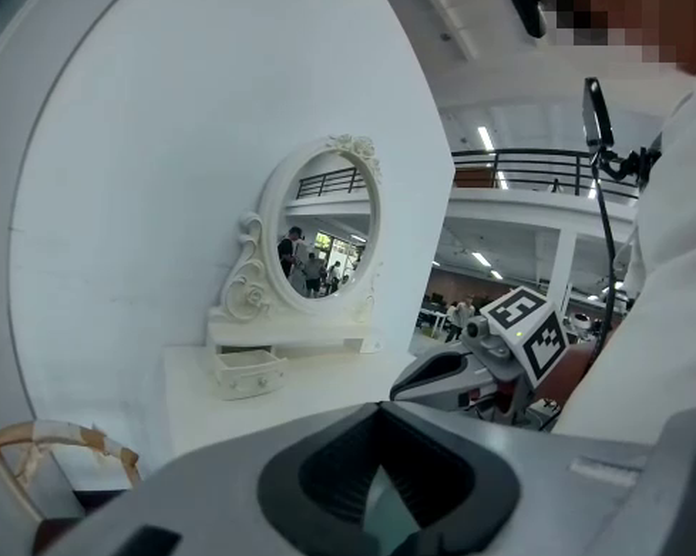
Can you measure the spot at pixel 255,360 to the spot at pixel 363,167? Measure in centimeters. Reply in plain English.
The straight-line distance between the spot at pixel 255,360 and the spot at pixel 363,167 is 87.3 cm.
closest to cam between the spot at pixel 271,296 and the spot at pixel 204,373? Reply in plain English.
In the depth comparison of the spot at pixel 271,296 and the spot at pixel 204,373, the closer one is the spot at pixel 204,373.
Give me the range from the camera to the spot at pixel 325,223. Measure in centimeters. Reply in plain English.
Measured from the camera, the spot at pixel 325,223 is 88.6 cm away.
